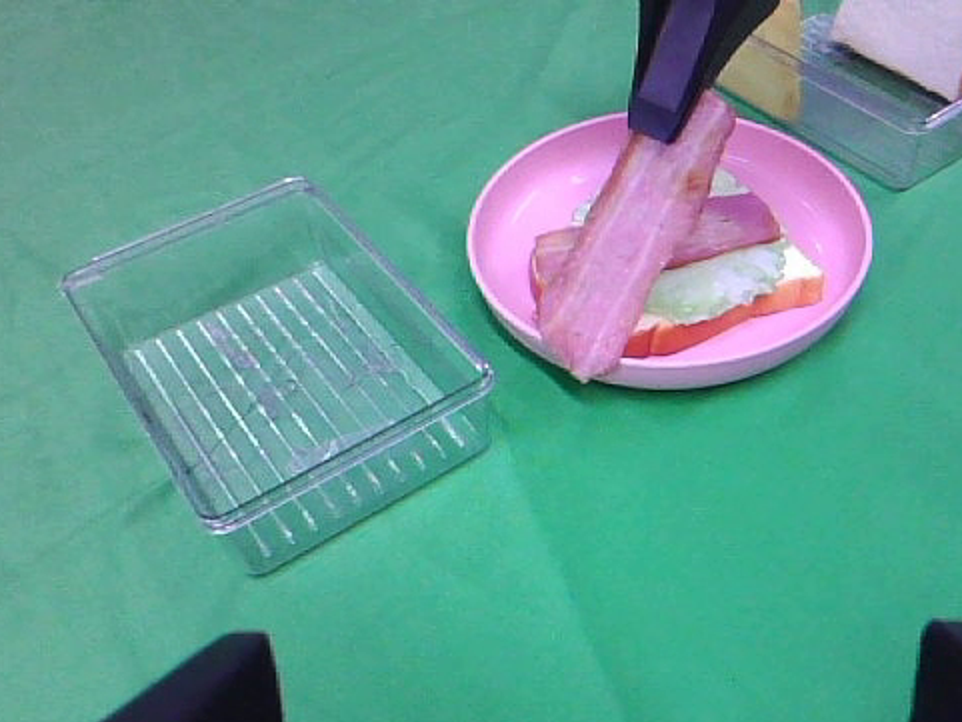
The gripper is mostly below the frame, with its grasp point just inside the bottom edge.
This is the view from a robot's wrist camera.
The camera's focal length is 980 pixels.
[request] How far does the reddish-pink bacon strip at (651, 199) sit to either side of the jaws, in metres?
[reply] 0.030 metres right
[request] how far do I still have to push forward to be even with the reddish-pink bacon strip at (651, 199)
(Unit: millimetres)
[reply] 333 millimetres
